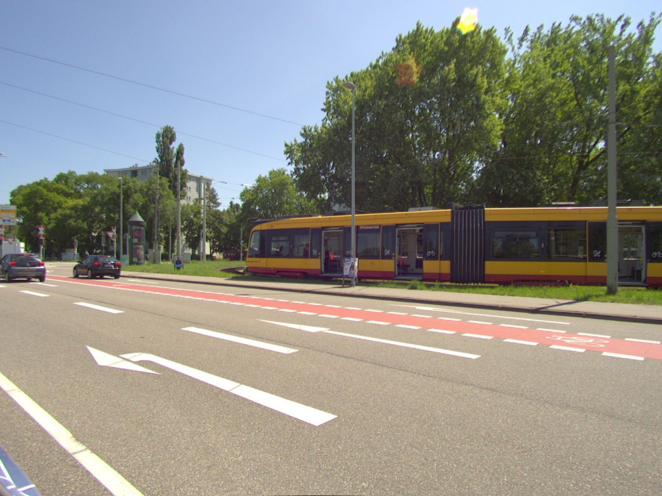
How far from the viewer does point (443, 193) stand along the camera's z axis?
37942 millimetres

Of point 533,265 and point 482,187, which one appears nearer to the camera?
point 533,265

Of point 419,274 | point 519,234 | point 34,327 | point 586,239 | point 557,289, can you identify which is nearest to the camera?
point 34,327

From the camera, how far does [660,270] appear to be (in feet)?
52.1

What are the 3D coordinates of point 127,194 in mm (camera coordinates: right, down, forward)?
(-38672, -9834, 77263)

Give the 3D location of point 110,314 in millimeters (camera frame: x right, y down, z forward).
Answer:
(-5177, 1518, 9579)

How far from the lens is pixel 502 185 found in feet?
92.2

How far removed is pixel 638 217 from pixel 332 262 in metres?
13.6

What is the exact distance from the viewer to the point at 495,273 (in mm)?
16789

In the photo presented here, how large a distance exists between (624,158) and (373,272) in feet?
85.6

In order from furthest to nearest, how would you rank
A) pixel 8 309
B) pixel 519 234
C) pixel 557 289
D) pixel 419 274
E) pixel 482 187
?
pixel 482 187 → pixel 419 274 → pixel 519 234 → pixel 557 289 → pixel 8 309

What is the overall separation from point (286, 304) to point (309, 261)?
29.5 ft

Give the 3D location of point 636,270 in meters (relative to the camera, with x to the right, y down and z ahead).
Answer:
(12.17, 0.86, 16.80)

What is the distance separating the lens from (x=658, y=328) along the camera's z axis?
350 inches

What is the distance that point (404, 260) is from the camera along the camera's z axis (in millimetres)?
21114

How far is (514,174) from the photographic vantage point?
1236 inches

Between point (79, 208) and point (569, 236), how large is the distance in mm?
79953

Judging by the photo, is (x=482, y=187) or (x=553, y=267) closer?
(x=553, y=267)

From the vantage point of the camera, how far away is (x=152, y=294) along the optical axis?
50.6 ft

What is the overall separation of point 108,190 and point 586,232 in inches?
3255

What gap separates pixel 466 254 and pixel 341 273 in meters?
5.95

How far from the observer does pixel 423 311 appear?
36.2 feet

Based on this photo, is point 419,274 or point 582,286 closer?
point 582,286
